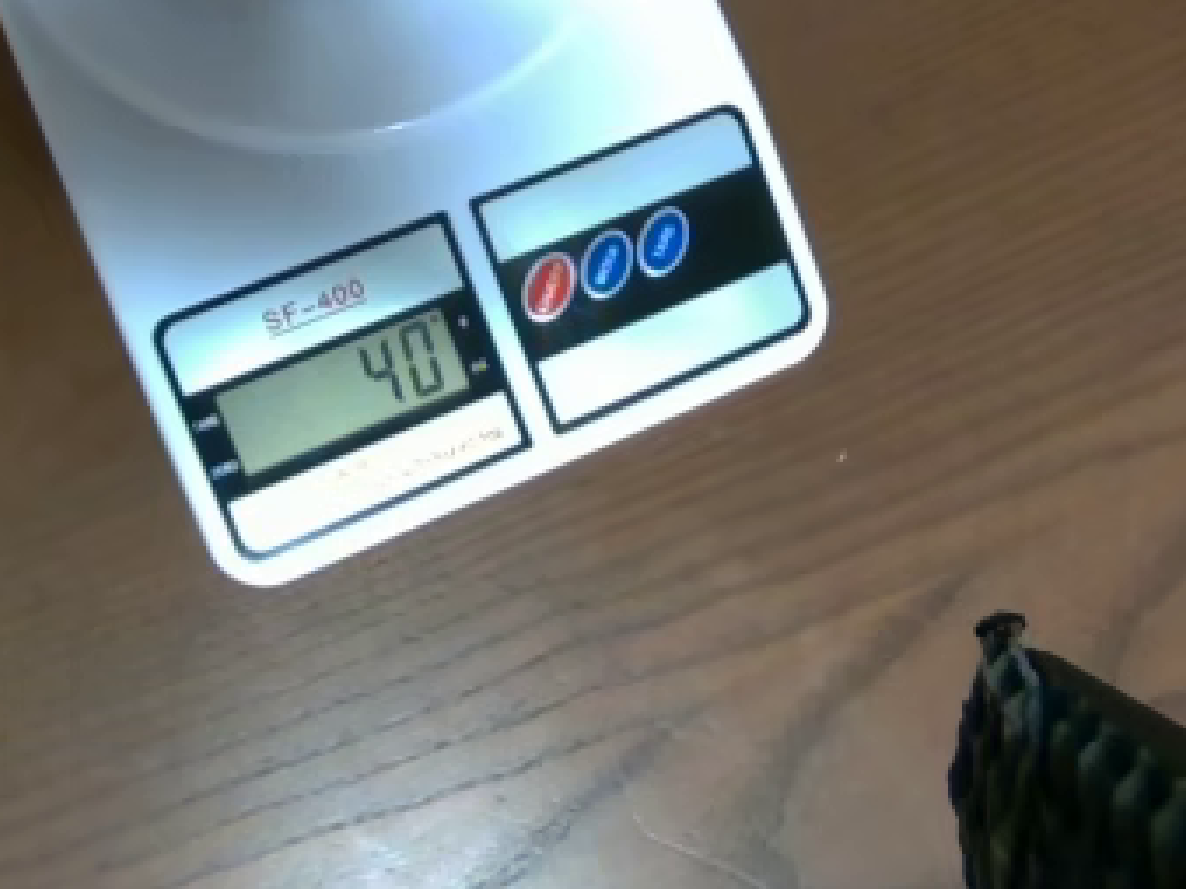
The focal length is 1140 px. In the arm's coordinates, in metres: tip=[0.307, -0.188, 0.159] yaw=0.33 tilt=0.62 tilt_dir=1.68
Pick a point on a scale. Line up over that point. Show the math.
Scale: at (418, 162)
Where the gripper would land: (325, 569)
Error right in the image ≈ 0.017 m
Error up in the image ≈ 0.088 m
Image right, in the arm's axes = (cos(yaw), sin(yaw)) = (cos(0.33), sin(0.33)) = (0.946, 0.324)
Image up, in the arm's axes = (-sin(yaw), cos(yaw)) = (-0.324, 0.946)
Move = error right × image right + error up × image up = 0.017 × (0.946, 0.324) + 0.088 × (-0.324, 0.946) = (-0.012, 0.089) m
New position = tip + move = (0.307, -0.188) + (-0.012, 0.089) = (0.295, -0.099) m
Distance to move = √((-0.012)² + 0.089²) = 0.090 m
Lined up to begin with (within 0.02 m)? 0.090 ≥ 0.02, so no
